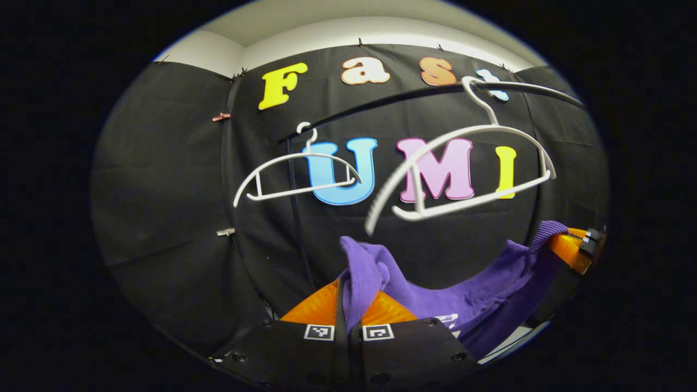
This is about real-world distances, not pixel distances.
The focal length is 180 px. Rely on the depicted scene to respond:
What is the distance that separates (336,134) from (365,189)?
0.29 meters

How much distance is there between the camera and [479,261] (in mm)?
658

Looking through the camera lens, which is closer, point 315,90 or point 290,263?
point 315,90

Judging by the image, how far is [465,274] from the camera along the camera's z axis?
68.4 cm

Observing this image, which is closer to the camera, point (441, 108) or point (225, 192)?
point (441, 108)

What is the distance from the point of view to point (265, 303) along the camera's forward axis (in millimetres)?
902

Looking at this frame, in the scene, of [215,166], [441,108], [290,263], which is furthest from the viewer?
[290,263]

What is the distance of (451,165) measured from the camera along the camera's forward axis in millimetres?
627

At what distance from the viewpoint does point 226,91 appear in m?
0.69

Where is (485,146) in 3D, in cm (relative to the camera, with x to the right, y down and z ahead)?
(64.2, -26.2, 58.3)

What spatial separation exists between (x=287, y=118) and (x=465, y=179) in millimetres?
870

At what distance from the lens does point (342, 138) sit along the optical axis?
0.70 m

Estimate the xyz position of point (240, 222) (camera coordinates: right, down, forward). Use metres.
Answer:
(-0.599, 0.168, 0.836)

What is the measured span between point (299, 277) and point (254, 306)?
44.2cm

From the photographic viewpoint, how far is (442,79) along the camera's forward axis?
22.63 inches

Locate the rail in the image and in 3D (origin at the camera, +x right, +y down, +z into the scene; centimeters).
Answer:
[380, 102], at (5.2, -16.4, 22.8)

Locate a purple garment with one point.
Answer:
(469, 296)

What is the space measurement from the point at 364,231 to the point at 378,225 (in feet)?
0.29

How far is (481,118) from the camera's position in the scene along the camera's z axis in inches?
22.83
